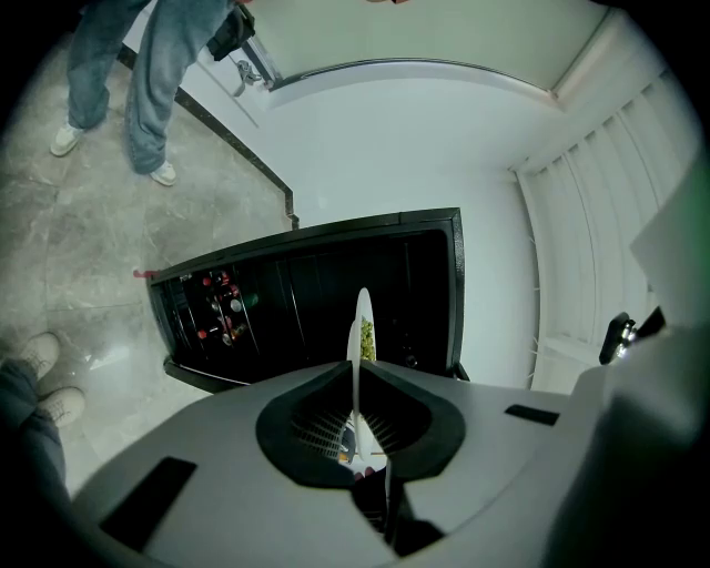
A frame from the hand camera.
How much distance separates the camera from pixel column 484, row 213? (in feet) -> Its depth is about 4.5 feet.
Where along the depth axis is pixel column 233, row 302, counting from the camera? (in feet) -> Maybe 1.9 feet.
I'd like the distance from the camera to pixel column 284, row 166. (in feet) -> 4.1 feet, roughly.
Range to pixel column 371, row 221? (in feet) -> The depth is 0.9 feet.
